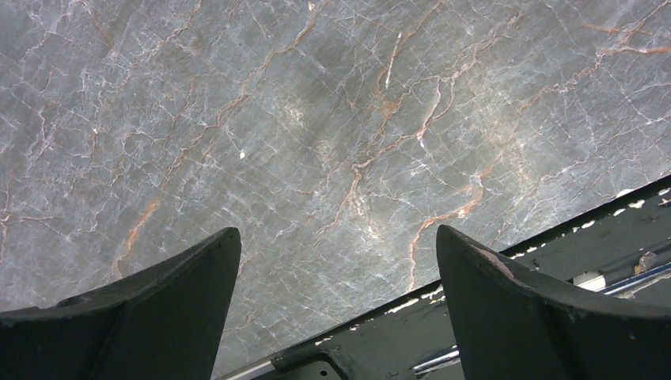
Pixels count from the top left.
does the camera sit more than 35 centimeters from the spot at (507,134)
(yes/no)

No.

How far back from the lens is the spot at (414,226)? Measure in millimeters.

Close to 252 millimeters.

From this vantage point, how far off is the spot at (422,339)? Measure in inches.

Looks like 11.3 inches.

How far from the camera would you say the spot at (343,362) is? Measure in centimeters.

It's roughly 30.2 centimeters from the lens.

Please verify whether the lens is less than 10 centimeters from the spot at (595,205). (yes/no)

No.

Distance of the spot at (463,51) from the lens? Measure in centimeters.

I'd say 20.8 centimeters.

